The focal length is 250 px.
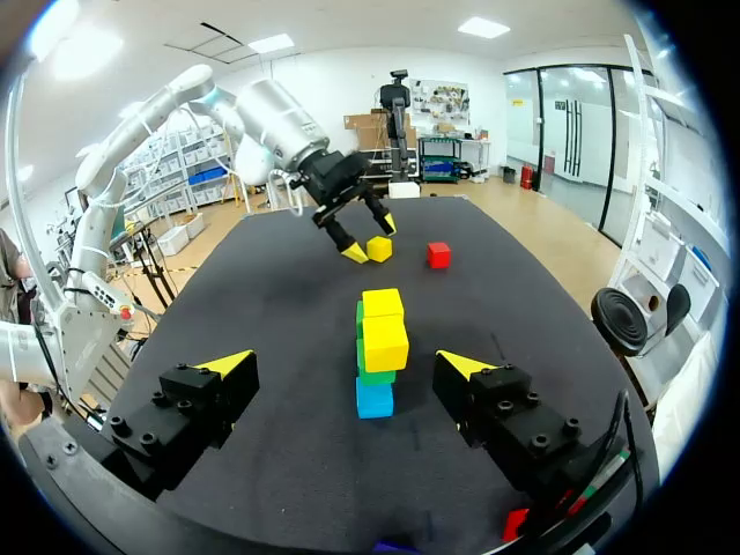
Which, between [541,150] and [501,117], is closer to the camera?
[541,150]

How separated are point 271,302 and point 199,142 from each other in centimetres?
452.9

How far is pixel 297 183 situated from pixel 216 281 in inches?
9.11

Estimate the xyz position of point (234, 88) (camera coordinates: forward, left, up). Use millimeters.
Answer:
(3014, 2094, 3159)

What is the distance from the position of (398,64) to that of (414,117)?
1052 millimetres

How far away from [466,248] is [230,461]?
0.474m

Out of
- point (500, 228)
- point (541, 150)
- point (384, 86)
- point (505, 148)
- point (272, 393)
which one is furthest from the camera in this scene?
point (505, 148)

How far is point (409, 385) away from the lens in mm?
215

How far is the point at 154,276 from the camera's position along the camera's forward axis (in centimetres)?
115.1

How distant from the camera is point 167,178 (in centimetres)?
349.2

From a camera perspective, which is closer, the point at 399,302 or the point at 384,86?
the point at 399,302

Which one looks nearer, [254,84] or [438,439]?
[438,439]

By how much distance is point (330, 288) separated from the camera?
0.360 meters

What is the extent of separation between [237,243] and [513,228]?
2.529 m

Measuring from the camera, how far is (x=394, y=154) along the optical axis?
2.333m

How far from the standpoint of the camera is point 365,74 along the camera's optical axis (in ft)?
10.193

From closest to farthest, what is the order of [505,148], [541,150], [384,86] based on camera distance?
[384,86] < [541,150] < [505,148]

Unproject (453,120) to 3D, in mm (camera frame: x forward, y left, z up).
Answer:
(3600, -1818, 2708)

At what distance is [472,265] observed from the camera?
375 mm

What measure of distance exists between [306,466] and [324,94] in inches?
173.30

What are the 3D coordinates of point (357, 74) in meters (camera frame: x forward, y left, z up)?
(3.106, -0.062, 3.223)

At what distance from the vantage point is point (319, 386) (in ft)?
0.735

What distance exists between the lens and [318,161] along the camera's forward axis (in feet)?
1.140
